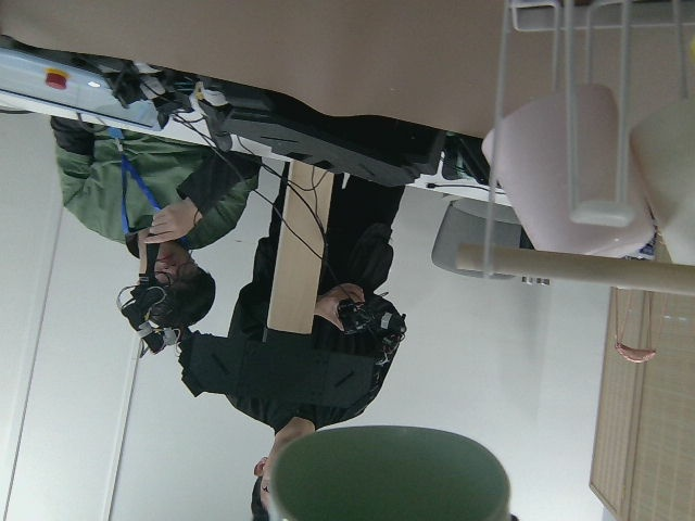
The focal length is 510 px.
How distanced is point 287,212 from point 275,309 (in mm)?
218

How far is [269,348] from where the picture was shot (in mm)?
1107

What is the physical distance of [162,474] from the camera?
2271 mm

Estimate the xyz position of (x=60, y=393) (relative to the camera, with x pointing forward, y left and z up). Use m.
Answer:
(2.203, 1.258, -0.569)

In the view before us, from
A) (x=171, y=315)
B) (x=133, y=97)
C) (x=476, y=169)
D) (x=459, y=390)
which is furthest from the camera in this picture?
(x=459, y=390)

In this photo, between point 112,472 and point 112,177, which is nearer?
point 112,177

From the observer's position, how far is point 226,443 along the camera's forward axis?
2.317 meters

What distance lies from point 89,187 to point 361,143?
42.95 inches

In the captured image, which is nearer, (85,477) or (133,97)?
(133,97)

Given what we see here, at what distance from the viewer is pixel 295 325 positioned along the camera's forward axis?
112.3 cm

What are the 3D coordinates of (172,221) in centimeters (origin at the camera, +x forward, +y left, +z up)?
(121.7, 42.4, 10.0)

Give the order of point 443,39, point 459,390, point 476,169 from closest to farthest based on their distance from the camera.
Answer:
point 443,39 < point 476,169 < point 459,390

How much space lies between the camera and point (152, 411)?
2.263 meters

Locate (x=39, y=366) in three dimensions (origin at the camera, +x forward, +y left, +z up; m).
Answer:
(2.190, 1.341, -0.448)

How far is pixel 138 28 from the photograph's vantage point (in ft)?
1.388

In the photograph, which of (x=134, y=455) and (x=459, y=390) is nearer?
(x=134, y=455)

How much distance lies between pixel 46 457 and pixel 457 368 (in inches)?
75.14

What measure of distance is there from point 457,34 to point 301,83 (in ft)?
0.573

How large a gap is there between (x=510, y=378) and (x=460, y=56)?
2.374 meters

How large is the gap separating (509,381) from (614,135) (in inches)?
97.05

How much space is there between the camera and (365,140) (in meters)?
0.590

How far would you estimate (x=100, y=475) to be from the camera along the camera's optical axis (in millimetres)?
2226

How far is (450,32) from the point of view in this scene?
36.1 cm
